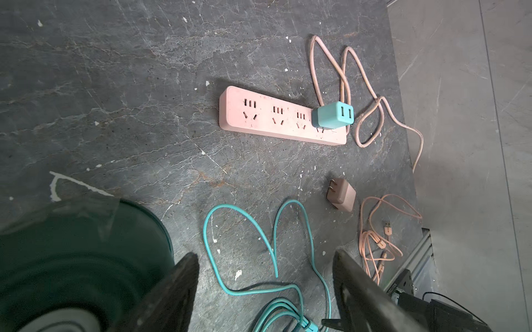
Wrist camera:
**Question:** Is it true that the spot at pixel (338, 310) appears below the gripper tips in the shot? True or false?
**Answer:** true

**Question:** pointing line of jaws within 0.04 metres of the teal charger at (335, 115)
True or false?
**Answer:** false

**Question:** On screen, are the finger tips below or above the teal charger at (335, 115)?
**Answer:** below

